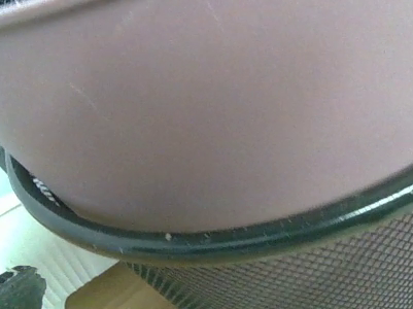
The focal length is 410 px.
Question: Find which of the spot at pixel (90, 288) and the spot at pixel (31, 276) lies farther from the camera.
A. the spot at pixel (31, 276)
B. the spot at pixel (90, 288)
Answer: B

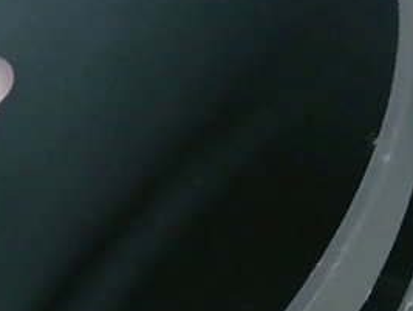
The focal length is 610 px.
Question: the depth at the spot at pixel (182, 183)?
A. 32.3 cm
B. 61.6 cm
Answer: A

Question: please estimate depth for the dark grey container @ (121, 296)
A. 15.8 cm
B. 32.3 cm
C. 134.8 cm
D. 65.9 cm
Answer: B

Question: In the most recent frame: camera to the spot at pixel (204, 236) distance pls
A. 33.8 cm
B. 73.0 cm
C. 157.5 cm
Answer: A

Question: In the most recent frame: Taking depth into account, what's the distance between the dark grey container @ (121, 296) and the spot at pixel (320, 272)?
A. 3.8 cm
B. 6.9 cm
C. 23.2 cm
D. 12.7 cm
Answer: C

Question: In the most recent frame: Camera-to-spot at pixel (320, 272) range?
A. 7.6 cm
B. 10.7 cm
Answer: B

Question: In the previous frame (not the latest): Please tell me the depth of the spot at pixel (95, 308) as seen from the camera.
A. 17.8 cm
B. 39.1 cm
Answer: B

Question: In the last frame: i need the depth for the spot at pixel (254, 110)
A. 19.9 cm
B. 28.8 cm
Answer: B

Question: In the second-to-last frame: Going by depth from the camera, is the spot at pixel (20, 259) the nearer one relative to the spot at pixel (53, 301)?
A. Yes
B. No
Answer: A

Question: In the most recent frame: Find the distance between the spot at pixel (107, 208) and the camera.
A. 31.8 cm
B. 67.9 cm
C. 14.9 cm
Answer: A

